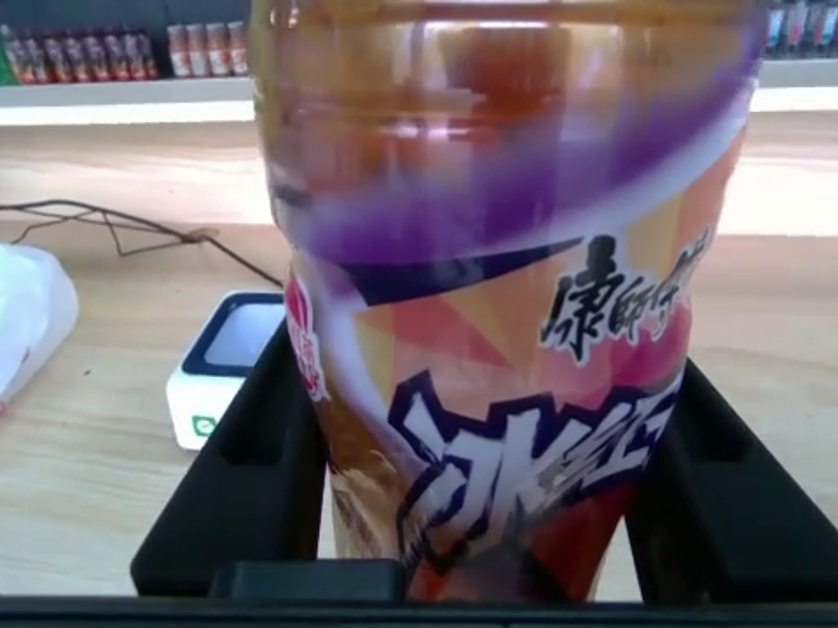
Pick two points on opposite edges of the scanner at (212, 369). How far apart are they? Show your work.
True size ≈ 12.0 cm
Edges: (174, 430), (262, 291)
Apparent size = √((262 − 174)² + (430 − 291)²) = 165 px
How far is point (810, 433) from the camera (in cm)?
37.7
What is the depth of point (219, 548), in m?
0.07
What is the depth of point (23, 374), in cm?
42.7
